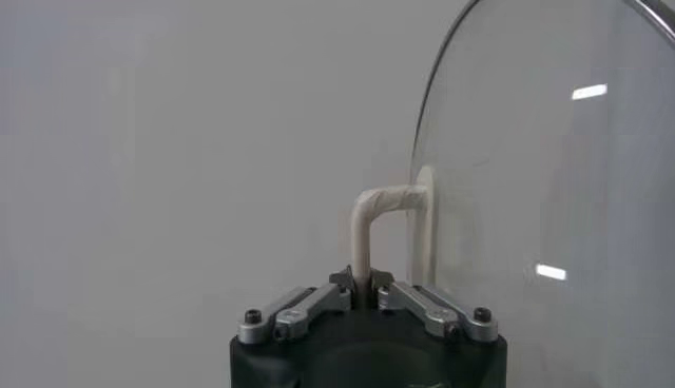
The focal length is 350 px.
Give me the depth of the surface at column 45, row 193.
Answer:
I'd say 58.6 cm.
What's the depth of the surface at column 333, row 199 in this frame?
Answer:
Depth: 52.5 cm.
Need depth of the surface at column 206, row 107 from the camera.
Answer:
Roughly 56.1 cm.
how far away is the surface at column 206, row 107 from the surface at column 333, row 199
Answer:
It comes to 25.9 cm.
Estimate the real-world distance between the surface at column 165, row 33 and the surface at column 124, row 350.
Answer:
~52.7 cm
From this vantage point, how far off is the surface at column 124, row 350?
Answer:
It's roughly 55.7 cm from the lens.
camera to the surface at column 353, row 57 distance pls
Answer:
I'd say 52.6 cm.
